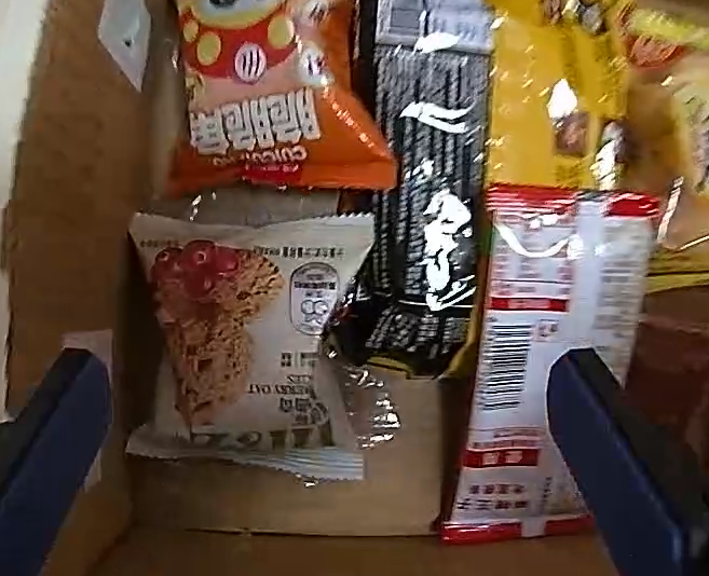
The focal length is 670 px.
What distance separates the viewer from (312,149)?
21.5 cm

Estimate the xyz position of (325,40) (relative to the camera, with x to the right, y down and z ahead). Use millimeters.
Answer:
(-9, -82, 210)

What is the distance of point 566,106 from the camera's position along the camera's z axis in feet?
0.743

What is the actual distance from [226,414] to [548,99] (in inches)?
6.18

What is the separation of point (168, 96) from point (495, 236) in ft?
0.417

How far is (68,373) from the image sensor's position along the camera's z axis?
103mm

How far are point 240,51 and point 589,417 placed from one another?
0.559 ft

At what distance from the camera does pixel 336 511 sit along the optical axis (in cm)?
23.0

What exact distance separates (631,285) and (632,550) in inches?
5.65

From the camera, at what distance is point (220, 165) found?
0.730ft

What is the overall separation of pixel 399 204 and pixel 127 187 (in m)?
0.091

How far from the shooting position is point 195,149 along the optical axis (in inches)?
8.81

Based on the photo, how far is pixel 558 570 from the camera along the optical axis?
193mm

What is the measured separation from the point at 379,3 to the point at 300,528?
0.190 metres

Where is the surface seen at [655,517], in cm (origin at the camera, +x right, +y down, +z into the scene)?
(4.0, 3.2, 7.9)

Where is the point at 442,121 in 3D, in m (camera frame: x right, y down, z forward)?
(0.031, -0.057, 0.223)

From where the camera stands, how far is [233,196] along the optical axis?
232mm

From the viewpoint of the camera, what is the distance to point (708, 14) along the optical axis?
24.7cm
